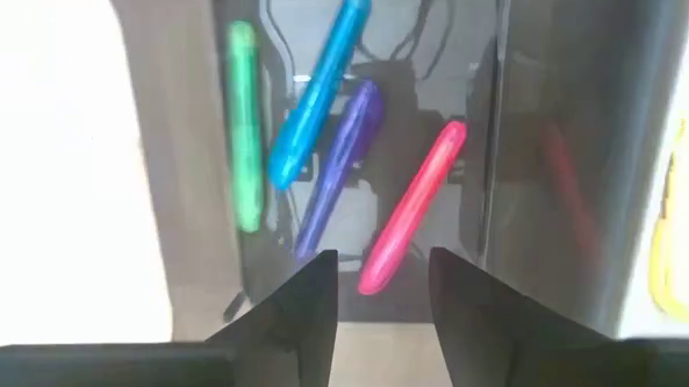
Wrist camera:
quick q: the surface at (235, 267) under 100mm from the cam? (yes/no)

no

quick q: the surface at (329, 54) under 300mm from the cam? (yes/no)

yes

quick q: the surface at (15, 34) under 100mm from the cam? (yes/no)

no

quick q: the surface at (506, 72) under 300mm from the cam? (yes/no)

yes

